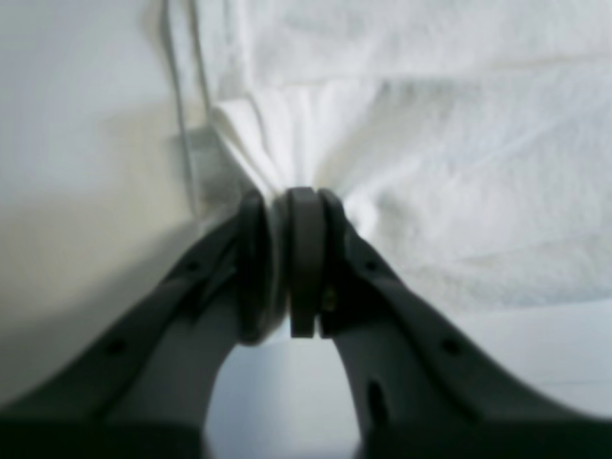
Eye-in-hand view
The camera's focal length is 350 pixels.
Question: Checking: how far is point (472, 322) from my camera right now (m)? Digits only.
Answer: 0.120

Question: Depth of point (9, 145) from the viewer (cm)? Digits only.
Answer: 11.6

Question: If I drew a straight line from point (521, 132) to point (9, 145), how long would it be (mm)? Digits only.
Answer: 180

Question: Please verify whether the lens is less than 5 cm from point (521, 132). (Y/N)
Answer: N

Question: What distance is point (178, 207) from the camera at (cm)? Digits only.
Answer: 11.8

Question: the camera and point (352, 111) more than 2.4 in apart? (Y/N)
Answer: Y

